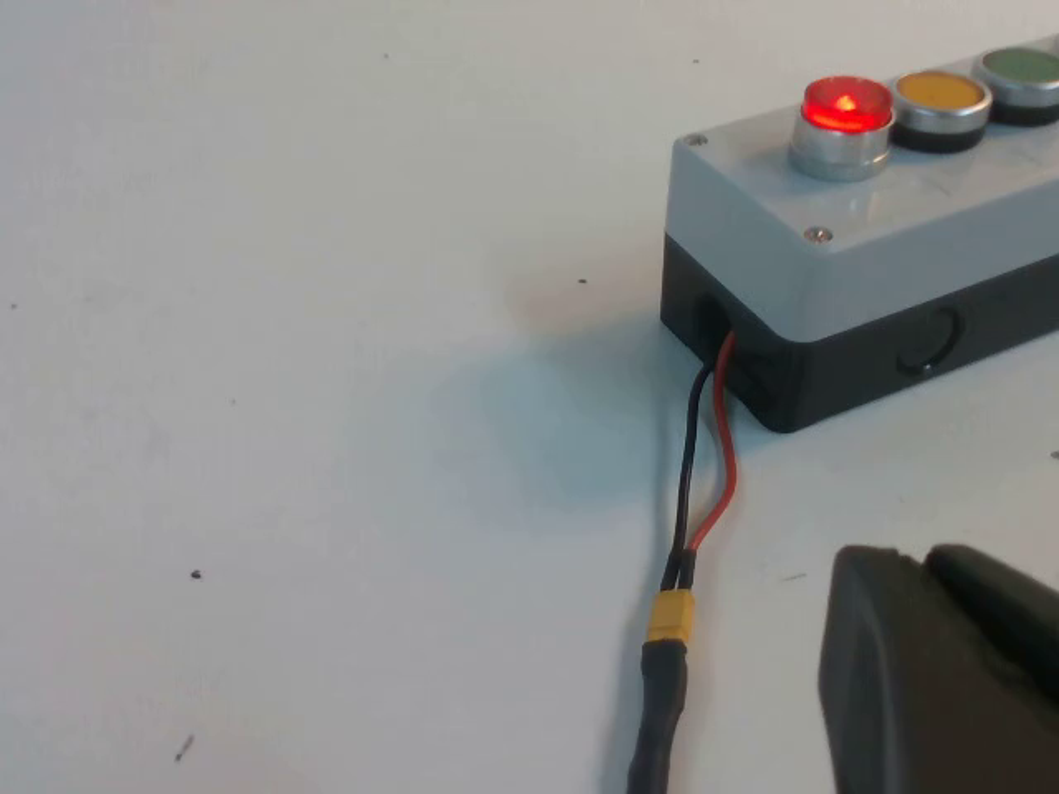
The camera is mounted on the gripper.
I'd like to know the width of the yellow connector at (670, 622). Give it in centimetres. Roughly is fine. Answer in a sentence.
A grasp on the yellow connector at (670, 622) requires a jaw opening of about 1 cm.

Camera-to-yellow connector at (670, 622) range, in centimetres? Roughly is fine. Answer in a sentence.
From the lens, the yellow connector at (670, 622) is about 25 cm away.

